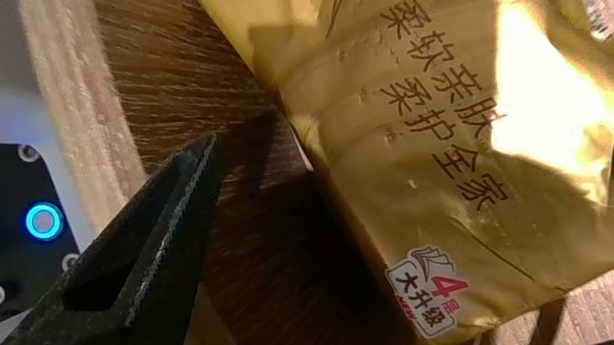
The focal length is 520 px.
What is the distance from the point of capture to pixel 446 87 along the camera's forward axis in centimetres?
11.9

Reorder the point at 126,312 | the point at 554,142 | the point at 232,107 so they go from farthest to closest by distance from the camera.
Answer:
the point at 232,107, the point at 554,142, the point at 126,312

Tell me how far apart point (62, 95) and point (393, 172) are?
0.270 feet

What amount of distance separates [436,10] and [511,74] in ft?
0.08

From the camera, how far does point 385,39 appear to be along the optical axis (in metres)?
0.12

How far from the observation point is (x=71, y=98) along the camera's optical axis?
0.420ft

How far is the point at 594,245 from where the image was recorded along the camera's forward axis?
4.66 inches

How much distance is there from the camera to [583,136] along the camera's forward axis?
0.11 m

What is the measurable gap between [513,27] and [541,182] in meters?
0.04

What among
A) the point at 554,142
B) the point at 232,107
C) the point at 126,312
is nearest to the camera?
the point at 126,312

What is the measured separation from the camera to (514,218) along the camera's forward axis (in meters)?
0.12

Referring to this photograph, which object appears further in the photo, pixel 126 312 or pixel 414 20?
pixel 414 20

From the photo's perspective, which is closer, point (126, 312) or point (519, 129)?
point (126, 312)

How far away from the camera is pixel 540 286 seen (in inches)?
4.91

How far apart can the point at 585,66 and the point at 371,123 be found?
53 millimetres

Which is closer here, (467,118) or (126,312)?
(126,312)

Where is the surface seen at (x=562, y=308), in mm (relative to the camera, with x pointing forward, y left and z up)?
(188, -99, -53)

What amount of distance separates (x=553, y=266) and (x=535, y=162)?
0.093 feet

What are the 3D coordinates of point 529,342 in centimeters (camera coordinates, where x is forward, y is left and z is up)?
(19.4, -8.8, -6.7)

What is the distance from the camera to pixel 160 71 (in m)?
0.14

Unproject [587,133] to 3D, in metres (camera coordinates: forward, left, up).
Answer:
(0.113, -0.066, 0.009)

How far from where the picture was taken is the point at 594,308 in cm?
18.5
